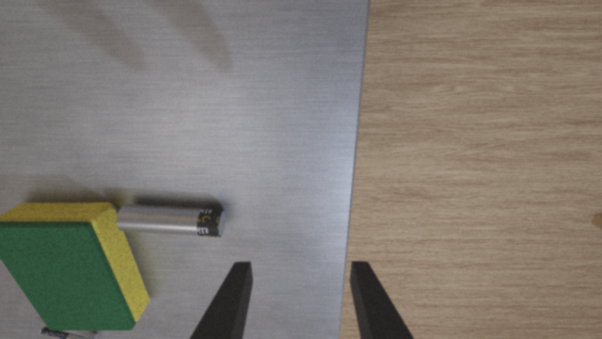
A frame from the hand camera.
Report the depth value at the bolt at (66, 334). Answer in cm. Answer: 23.5 centimetres from the camera.
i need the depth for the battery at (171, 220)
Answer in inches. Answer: Around 6.6 inches.
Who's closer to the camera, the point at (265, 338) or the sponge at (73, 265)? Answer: The sponge at (73, 265) is nearer.
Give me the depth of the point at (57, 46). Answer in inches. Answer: 5.4 inches.
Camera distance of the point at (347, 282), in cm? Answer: Its depth is about 128.3 centimetres.
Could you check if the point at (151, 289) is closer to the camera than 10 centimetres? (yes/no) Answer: No
